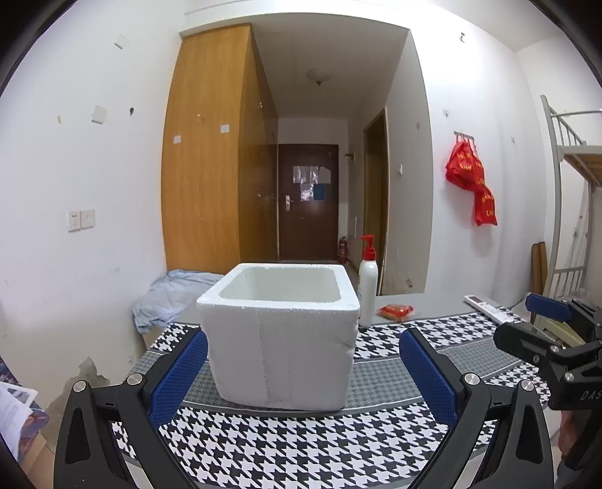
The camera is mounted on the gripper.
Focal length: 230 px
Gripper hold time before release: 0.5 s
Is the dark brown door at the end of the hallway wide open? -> No, the door at the end of the hallway is closed.
Straight-line distance, the pale blue cloth at pixel x=169, y=297 to the small red packet at pixel x=396, y=311? Tell me briefly. -> Around 1.202 m, point to point.
Find the distance between the small red packet at pixel x=396, y=311 and the camera. Answer in a sentence. -> I'd say 0.510 m.
How far is the white foam box at pixel x=280, y=335 from where the picture was taken? Tell me briefly. -> Approximately 0.236 m.
From the camera's viewpoint, is the pale blue cloth at pixel x=169, y=297 closer in than the houndstooth table mat at pixel x=286, y=448? -> Nope
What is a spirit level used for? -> A spirit level is used to check whether a surface is perfectly horizontal or vertical.
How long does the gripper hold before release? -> The gripper holds for 0.5 s before release.
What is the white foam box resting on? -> The white foam box is resting on a table covered with a black-and-white patterned cloth.
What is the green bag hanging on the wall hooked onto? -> The hanging bag is red, not green; it's on a wall hook.
